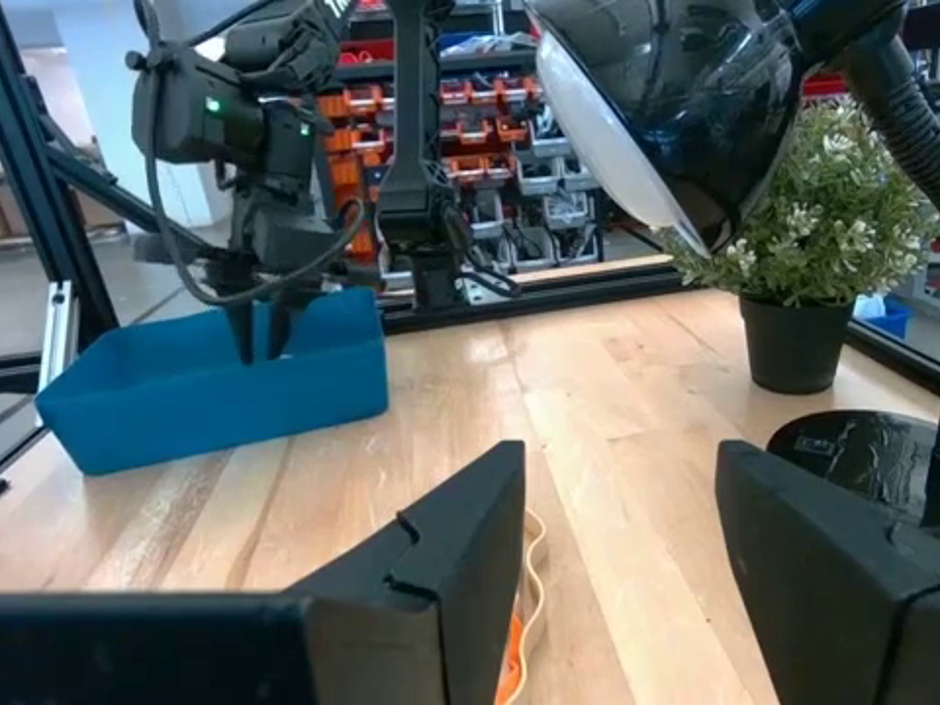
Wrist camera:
Tell me how far the end effector's fingertips are from the lamp seen at x=668, y=75. [millimeters]
The fingertips are 171 millimeters from the lamp seen at x=668, y=75.
